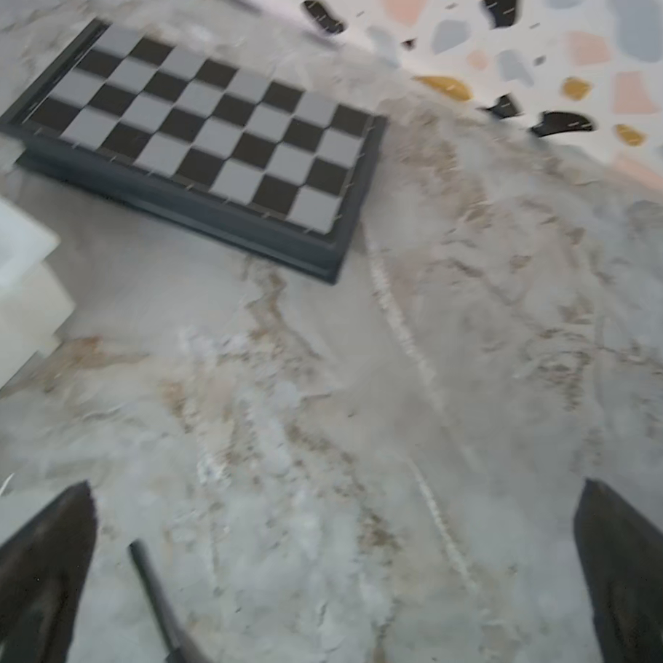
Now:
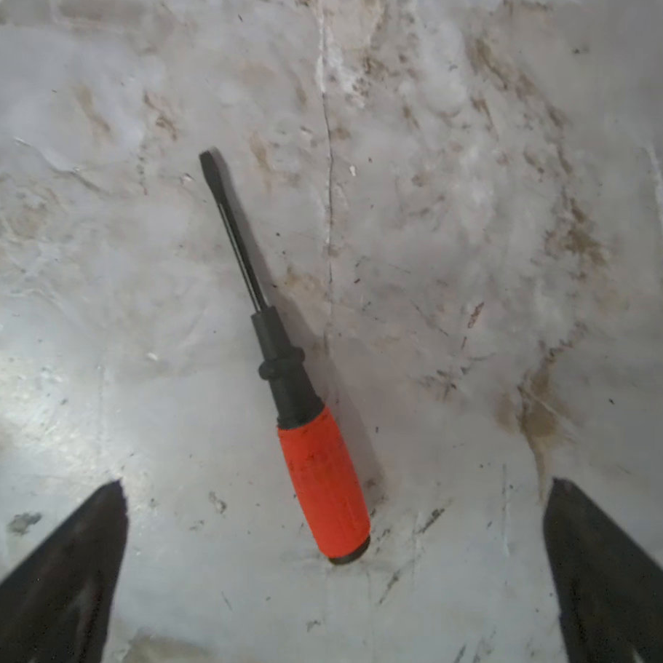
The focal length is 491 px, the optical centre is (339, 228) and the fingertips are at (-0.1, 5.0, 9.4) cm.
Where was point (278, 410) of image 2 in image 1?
out of view
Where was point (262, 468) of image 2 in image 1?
out of view
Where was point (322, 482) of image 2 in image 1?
out of view
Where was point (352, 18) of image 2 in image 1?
[217, 432]
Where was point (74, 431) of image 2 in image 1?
out of view
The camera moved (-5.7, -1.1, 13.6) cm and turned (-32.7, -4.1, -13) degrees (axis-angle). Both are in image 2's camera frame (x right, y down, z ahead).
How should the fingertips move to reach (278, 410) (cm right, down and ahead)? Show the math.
In image 1: out of view, so can't triangulate
Estimated depth ≈ 15.0 cm
Right of the camera ≈ -1.9 cm
Down from the camera ≈ 5.2 cm
Offset = (right, down, depth) - fingertips = (-1.9, 5.2, 15.0) - (-0.1, 5.0, 9.4) = (-1.8, 0.2, 5.6) cm
Would closing now pinch that exact spot? no
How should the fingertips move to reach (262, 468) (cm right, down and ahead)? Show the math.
In image 1: out of view, so can't triangulate
Estimated depth ≈ 15.9 cm
Right of the camera ≈ -2.5 cm
Down from the camera ≈ 7.3 cm
Offset = (right, down, depth) - fingertips = (-2.5, 7.3, 15.9) - (-0.1, 5.0, 9.4) = (-2.4, 2.3, 6.5) cm
Would closing now pinch that exact spot? no
